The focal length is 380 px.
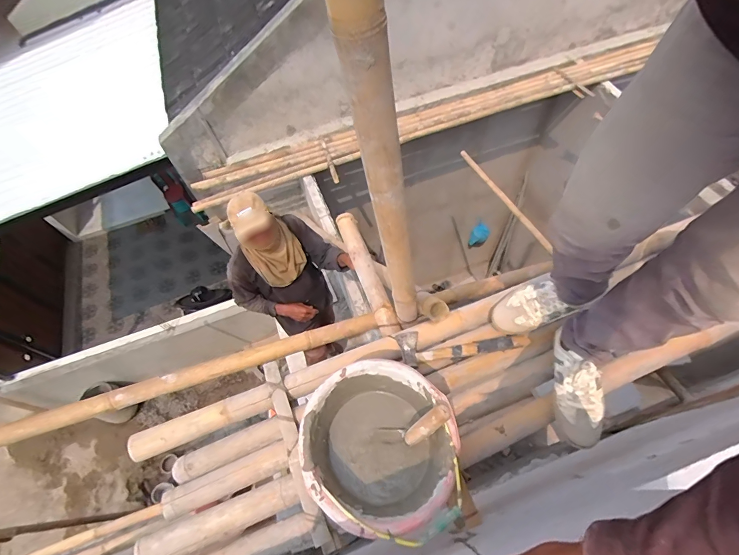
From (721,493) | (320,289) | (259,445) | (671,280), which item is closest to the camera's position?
(721,493)

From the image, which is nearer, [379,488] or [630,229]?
[630,229]

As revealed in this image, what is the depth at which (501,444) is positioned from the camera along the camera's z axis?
2.801 ft

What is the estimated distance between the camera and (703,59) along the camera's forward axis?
1.327 ft

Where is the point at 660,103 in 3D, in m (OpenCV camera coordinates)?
(0.344, -0.206, 0.446)

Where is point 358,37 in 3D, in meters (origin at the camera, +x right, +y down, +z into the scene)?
(-0.011, -0.238, 0.374)

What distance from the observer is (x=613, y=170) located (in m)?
0.496

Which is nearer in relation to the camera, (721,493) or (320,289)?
(721,493)

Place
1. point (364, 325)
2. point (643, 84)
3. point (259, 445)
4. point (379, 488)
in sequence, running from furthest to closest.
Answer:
1. point (364, 325)
2. point (259, 445)
3. point (379, 488)
4. point (643, 84)

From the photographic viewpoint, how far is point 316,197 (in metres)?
2.856

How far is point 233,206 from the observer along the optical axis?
157.0cm

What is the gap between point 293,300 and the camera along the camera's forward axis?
1.936m

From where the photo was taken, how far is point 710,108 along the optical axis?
0.420 meters

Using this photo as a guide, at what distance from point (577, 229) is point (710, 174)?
0.506 ft

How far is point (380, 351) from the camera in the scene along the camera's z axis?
950 mm

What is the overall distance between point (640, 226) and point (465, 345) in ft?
1.669

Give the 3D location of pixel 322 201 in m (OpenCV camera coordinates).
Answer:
(-0.358, -0.580, 2.885)

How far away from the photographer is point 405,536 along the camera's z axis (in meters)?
0.609

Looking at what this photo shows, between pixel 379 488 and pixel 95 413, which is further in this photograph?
pixel 95 413

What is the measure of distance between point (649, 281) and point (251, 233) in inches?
55.52

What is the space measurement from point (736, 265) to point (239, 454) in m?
0.949

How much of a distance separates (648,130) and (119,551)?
2456 mm

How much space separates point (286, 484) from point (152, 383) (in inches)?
16.15
